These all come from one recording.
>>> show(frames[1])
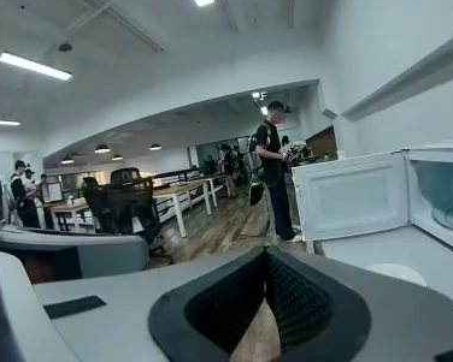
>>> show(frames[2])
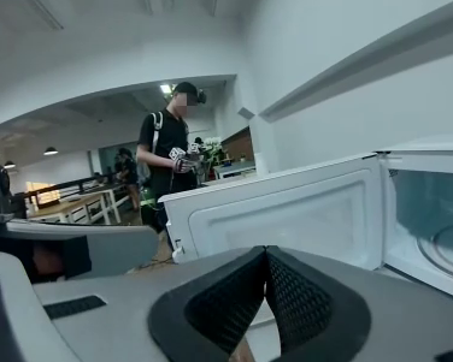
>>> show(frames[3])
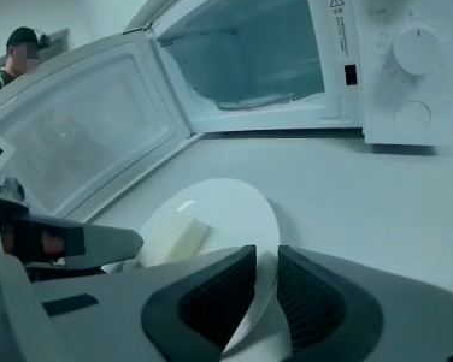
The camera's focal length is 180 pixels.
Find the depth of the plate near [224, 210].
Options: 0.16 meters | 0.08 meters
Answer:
0.16 meters
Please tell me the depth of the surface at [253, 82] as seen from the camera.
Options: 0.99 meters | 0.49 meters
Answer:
0.49 meters
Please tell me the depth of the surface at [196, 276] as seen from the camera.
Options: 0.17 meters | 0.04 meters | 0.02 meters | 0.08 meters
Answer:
0.08 meters
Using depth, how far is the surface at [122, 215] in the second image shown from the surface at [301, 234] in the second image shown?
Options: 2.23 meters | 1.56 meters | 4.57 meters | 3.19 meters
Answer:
4.57 meters
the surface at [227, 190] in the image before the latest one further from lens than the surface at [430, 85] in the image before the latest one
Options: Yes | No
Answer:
No
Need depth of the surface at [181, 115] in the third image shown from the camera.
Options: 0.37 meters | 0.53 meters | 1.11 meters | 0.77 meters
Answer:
0.37 meters
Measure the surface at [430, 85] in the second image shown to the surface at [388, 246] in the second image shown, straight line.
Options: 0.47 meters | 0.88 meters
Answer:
0.88 meters
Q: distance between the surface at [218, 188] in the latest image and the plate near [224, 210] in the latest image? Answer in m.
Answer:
0.02 meters
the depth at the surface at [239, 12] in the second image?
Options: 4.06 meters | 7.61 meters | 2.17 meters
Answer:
2.17 meters
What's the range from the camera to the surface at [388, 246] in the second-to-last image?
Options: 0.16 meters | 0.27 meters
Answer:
0.27 meters
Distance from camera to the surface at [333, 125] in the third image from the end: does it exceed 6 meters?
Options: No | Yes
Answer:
No
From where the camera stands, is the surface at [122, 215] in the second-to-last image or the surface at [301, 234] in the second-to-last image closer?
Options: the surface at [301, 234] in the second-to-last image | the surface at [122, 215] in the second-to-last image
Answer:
the surface at [301, 234] in the second-to-last image
